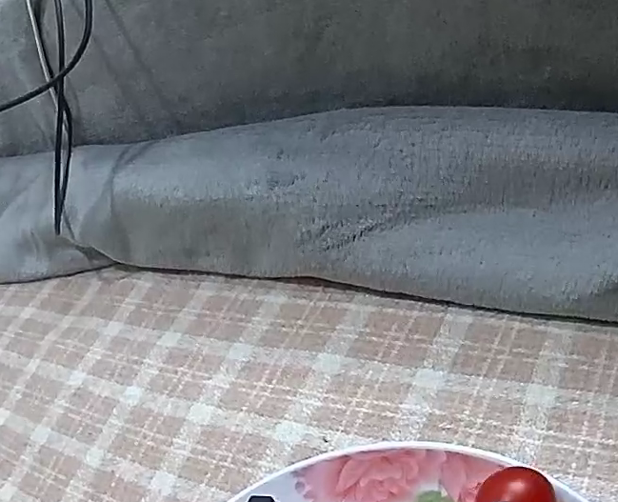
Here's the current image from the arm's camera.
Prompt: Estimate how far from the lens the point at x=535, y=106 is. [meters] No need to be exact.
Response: That's 0.25 m.

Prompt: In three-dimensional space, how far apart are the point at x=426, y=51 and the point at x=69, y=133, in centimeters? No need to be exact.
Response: Roughly 26 cm in a straight line.

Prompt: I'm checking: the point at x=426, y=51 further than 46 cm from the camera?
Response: Nope

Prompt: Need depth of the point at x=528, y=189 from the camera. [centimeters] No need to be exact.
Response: Looks like 24 cm.

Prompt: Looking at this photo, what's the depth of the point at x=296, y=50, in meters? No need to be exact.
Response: It's about 0.28 m away.

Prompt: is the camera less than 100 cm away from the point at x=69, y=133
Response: Yep

